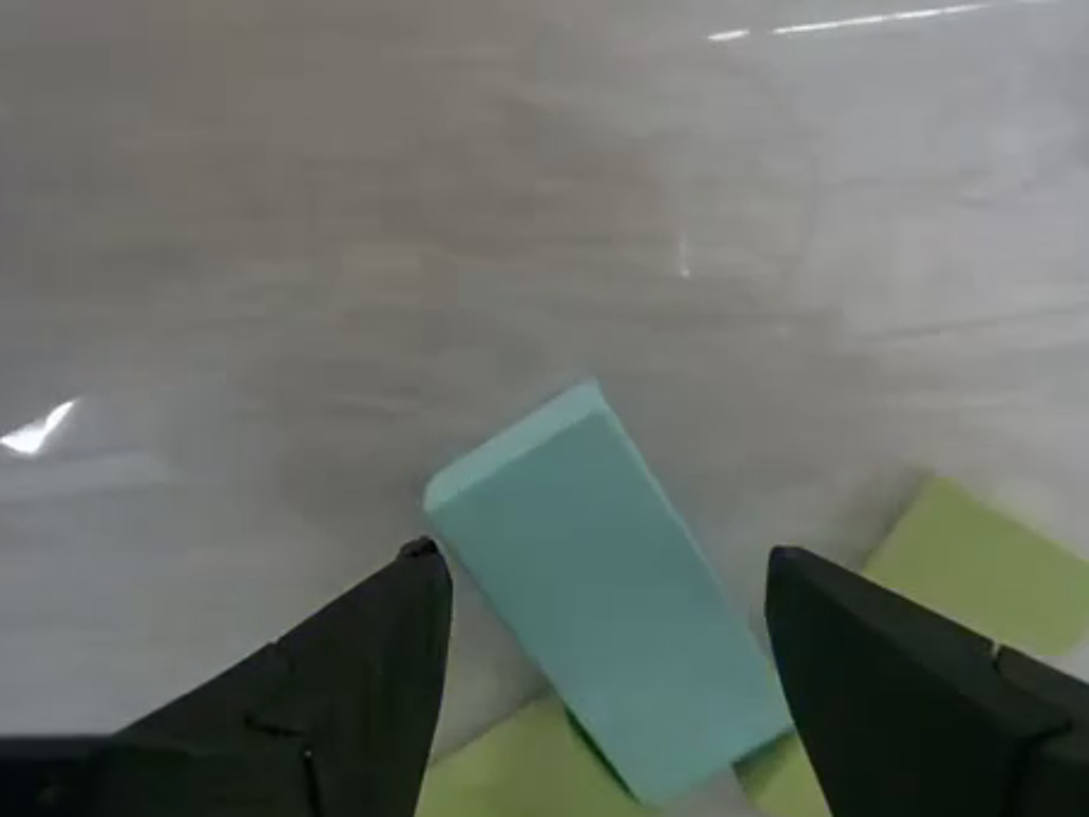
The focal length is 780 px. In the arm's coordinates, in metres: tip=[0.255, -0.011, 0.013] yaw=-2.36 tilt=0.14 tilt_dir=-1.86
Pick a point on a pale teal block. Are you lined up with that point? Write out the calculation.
Pale teal block: at (608, 594)
Going straight down, the gripper lands at: (614, 576)
Error right in the image ≈ -0.001 m
Error up in the image ≈ -0.002 m
Image right, in the arm's axes = (cos(yaw), sin(yaw)) = (cos(-2.36), sin(-2.36)) = (-0.710, -0.704)
Image up, in the arm's axes = (-sin(yaw), cos(yaw)) = (0.704, -0.710)
Move = error right × image right + error up × image up = -0.001 × (-0.710, -0.704) + (-0.002) × (0.704, -0.710) = (-0.001, 0.002) m
Target = tip + move = (0.255, -0.011) + (-0.001, 0.002) = (0.254, -0.009) m
Distance to move = √((-0.001)² + 0.002²) = 0.002 m
Lined up (within 0.02 m)? 0.002 < 0.02, so yes
